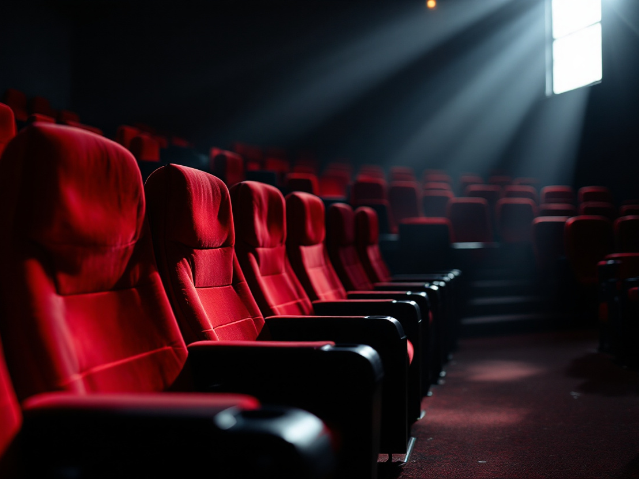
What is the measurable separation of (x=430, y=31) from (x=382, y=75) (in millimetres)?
960

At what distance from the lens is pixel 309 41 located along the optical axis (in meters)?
8.12

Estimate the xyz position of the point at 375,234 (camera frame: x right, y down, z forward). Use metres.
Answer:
(0.34, -0.03, 3.16)

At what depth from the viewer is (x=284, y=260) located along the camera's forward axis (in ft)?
6.32

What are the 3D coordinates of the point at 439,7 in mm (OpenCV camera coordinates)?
(1793, -3471, 7931)

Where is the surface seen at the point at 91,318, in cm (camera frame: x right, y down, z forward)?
(-36, 12, 83)

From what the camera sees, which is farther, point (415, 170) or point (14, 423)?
point (415, 170)

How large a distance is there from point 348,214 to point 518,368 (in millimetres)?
1178

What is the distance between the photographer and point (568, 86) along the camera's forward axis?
6.80 meters

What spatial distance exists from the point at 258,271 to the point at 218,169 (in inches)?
103

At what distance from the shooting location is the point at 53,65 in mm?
7065

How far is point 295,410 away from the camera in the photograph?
55cm

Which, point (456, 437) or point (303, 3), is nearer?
point (456, 437)

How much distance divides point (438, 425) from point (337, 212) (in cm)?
108

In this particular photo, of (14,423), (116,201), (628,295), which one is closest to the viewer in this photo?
(14,423)

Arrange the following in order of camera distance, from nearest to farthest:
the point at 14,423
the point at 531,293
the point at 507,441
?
the point at 14,423
the point at 507,441
the point at 531,293

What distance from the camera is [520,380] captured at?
8.12 feet

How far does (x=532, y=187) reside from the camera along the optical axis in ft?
20.2

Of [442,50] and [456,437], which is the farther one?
[442,50]

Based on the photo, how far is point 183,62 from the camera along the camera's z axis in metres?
7.92

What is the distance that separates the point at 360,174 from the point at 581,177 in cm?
276

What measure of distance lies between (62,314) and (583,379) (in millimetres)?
2448

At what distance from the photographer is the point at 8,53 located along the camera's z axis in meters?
5.98
